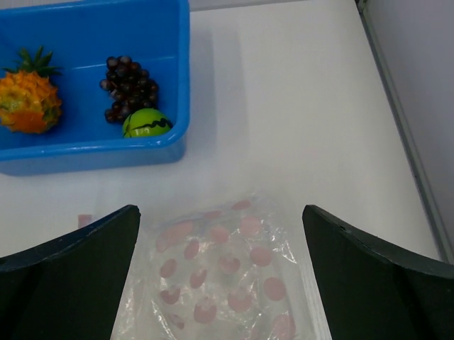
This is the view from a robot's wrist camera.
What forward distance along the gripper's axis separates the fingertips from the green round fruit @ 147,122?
about 252 mm
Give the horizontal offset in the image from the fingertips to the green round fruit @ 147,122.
118 mm to the left
